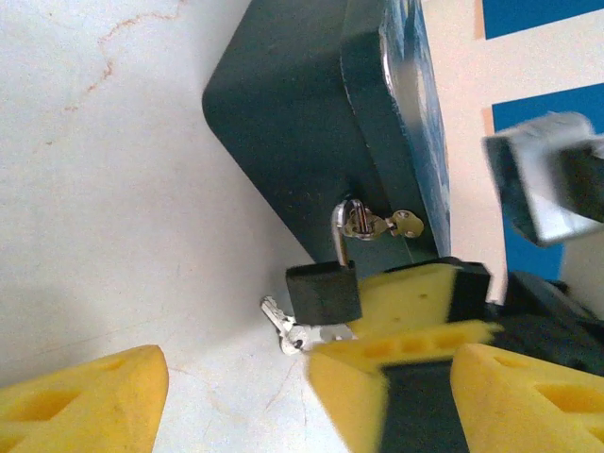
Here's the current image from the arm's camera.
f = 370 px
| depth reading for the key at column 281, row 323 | 184 millimeters |
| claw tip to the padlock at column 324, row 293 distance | 70 millimeters |
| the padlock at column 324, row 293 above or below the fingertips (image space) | Above |
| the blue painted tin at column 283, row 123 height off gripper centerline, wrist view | Up by 47 millimeters |
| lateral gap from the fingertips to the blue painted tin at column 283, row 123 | Left by 9 millimeters |
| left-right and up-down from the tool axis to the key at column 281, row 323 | Left by 12 millimeters; down by 51 millimeters |
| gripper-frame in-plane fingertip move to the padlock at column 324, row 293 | Right by 7 millimeters; down by 25 millimeters |
